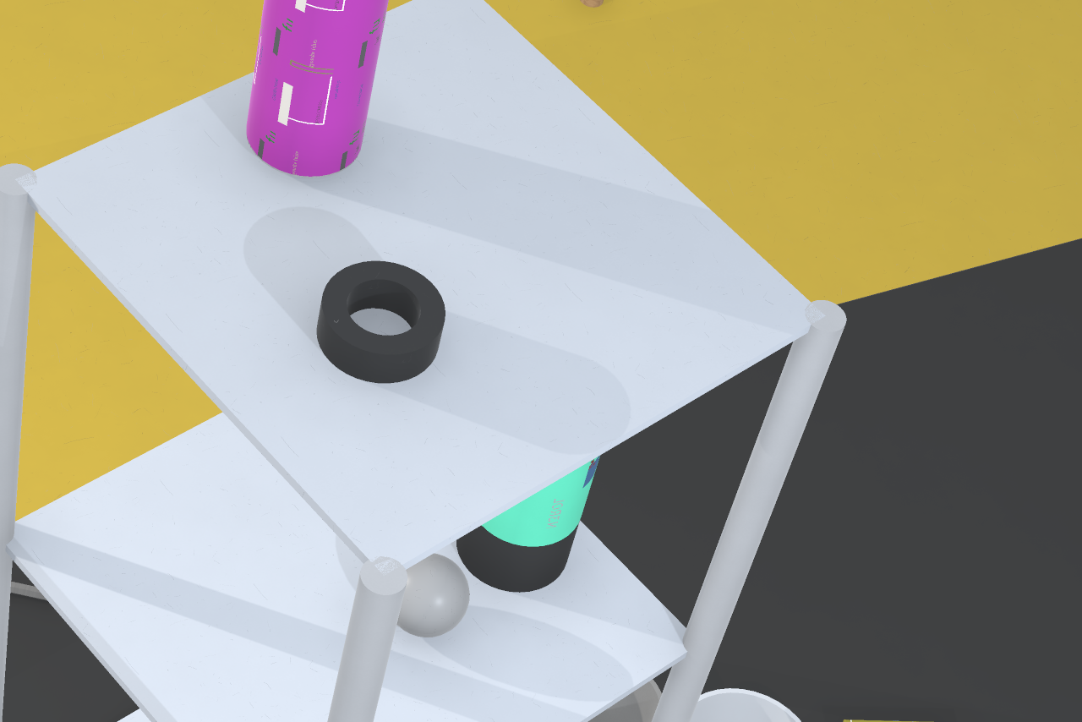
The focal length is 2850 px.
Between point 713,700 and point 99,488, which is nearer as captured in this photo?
point 99,488

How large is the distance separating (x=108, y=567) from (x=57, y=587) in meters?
0.029

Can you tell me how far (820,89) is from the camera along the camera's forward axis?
127.30 inches

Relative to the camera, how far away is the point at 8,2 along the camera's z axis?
309.1 cm

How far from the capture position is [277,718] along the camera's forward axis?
1407 millimetres

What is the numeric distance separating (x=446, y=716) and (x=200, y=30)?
5.915ft

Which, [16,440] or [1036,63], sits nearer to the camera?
[16,440]

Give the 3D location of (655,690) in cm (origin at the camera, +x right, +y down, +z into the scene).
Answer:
(6.7, 19.4, 167.6)

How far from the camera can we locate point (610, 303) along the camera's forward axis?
127.2 cm

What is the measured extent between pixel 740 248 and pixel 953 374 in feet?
2.391

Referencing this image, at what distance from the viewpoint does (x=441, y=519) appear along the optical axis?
1176mm

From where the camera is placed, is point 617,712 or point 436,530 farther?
point 617,712

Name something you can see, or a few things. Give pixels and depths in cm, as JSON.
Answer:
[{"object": "ball", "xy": [434, 597], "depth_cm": 142.4}]

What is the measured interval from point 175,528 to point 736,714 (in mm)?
393

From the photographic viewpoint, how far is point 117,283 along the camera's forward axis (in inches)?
48.34

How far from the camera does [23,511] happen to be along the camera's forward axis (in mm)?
2654

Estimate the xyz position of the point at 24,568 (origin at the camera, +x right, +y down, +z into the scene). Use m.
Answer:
(-0.261, 0.105, 1.440)

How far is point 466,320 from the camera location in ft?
4.101
